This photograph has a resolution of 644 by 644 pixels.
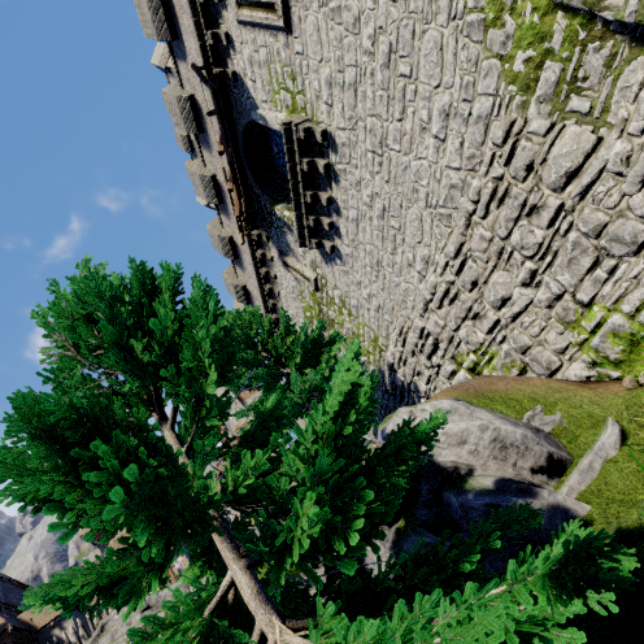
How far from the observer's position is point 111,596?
3.18 metres

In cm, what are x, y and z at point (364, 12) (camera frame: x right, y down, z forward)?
(81, -621, 903)

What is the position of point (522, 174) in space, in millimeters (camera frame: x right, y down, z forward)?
(3478, -2539, 7783)

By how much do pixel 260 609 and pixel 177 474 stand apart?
3.80 ft

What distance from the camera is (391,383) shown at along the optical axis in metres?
14.8

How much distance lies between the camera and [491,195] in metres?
8.47

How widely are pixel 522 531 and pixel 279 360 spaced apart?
12857 mm

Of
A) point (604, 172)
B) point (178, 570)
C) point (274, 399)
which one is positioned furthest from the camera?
point (178, 570)

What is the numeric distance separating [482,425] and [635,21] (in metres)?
5.48

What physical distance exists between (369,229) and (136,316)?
30.5ft

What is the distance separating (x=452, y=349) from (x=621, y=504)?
5955mm

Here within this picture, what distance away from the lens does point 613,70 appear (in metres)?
6.38

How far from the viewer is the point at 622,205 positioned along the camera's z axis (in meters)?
6.58

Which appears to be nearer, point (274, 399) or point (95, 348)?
point (95, 348)

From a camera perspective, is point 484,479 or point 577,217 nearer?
point 484,479

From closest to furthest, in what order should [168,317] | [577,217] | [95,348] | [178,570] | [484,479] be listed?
[168,317]
[95,348]
[484,479]
[577,217]
[178,570]

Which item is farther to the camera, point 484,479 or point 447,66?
point 447,66

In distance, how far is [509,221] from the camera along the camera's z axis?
27.3 ft

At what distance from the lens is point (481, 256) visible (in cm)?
918

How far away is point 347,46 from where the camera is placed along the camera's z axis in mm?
9773

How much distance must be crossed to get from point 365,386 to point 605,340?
233 inches

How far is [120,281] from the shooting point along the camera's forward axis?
16.9 ft

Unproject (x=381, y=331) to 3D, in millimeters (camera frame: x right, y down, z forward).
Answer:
(2000, 394, 14612)
